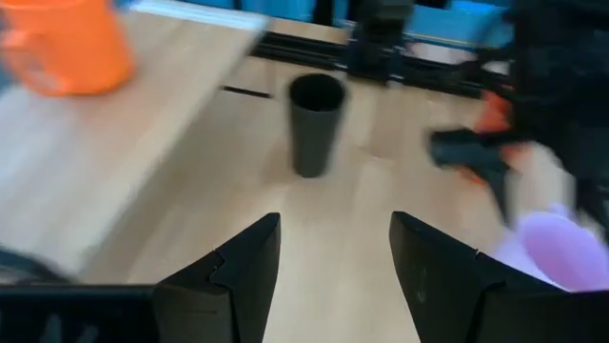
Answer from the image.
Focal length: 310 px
The orange mug left of the gripper?
A) Yes B) No
A
Hand frame: the handle located at 22,43's up/down offset from the tool axis?
A) down 7 centimetres B) up 7 centimetres
B
Compute the depth of the black cup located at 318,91 in camera coordinates.
A) 40 centimetres B) 20 centimetres C) 56 centimetres D) 29 centimetres
A
To point directly at the orange mug, which way does the arm need to shift in the wrist camera view, upward or downward?
A) down B) up
B
To get my fingers lined up with the handle located at 22,43, which way and how far do I move sideways?
A) left 24 centimetres B) right 24 centimetres
A
